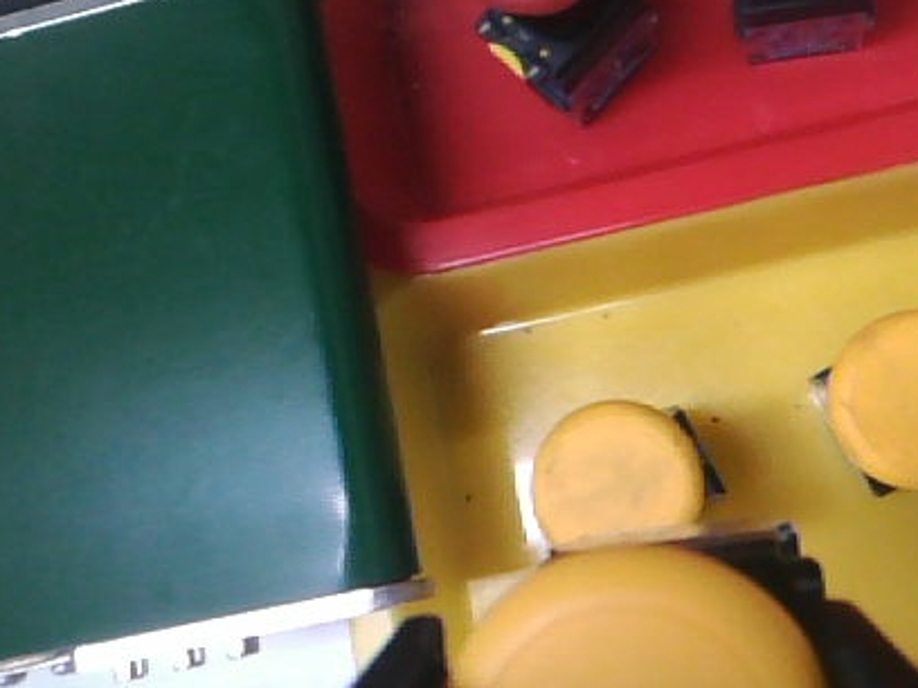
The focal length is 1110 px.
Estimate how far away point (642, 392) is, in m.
0.315
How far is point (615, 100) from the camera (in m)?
0.321
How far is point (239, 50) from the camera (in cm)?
26.4
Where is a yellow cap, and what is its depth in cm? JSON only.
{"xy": [617, 466], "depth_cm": 23.9}
